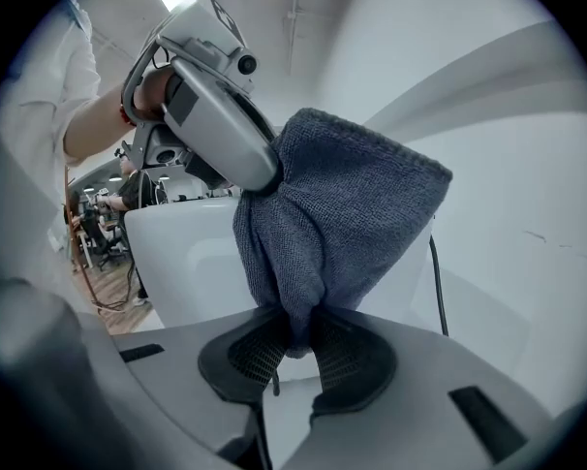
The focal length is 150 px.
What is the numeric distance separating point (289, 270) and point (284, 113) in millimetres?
2622

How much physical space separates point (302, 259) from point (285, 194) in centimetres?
3.7

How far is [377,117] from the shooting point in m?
0.609

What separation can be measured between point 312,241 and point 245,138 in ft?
0.204

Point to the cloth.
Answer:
[339,215]

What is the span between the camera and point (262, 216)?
0.086 metres

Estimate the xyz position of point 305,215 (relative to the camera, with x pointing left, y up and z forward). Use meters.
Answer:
(-0.006, 0.010, 0.078)

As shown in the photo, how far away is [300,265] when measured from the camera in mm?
82

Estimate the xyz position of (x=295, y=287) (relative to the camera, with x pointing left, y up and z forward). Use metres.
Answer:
(-0.001, -0.031, 0.084)

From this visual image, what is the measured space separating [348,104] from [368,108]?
369mm

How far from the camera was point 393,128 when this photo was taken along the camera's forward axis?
63.6cm

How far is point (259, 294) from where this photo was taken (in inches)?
3.84

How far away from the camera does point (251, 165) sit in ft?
0.206

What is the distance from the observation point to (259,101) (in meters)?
1.791

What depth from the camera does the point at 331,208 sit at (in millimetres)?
73
